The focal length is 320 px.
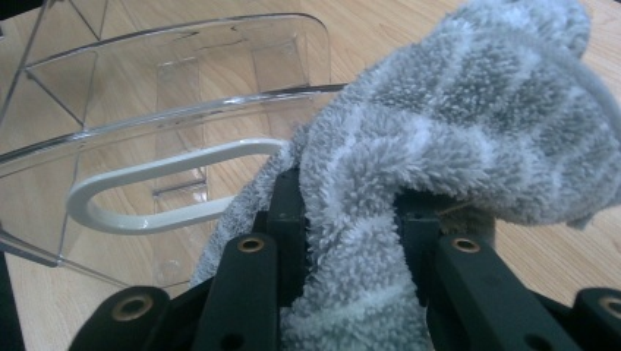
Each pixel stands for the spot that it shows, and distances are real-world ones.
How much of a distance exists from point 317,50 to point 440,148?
0.277 metres

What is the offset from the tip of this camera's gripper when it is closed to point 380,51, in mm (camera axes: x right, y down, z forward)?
(61, -130, 206)

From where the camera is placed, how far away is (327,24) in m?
0.349

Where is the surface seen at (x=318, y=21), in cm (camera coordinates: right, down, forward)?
(1.0, -17.1, 35.2)

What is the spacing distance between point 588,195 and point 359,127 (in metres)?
0.060

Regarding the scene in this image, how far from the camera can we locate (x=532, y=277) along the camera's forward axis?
19.8 centimetres

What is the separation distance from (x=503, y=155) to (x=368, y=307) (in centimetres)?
4.9

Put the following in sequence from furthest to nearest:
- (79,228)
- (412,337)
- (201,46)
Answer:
(201,46) > (79,228) > (412,337)

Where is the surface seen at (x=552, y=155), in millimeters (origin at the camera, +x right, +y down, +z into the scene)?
(61, -5, 79)

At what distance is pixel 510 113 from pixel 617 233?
0.207 meters

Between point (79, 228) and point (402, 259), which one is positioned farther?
point (79, 228)

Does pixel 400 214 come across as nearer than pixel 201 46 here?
Yes

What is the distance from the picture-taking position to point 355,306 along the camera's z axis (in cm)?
7.0

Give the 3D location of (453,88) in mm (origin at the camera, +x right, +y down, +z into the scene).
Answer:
(36, -22, 81)

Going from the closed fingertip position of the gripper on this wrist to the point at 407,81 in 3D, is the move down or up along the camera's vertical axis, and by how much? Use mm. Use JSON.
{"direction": "up", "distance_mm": 32}

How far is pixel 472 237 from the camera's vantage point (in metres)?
0.073

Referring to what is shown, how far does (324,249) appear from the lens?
0.076 meters

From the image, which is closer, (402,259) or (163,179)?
(402,259)

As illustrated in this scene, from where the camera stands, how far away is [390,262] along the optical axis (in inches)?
2.91

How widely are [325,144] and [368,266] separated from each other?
0.110 feet

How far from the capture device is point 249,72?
0.315m

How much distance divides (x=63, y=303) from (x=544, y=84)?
0.276 metres

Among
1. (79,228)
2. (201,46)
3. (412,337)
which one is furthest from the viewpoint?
(201,46)

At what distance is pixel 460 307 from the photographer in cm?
5.8

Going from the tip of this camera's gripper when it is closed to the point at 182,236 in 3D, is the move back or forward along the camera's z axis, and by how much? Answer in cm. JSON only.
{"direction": "forward", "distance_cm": 11.5}

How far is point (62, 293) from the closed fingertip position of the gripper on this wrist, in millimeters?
213

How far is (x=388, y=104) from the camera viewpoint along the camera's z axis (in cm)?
8.6
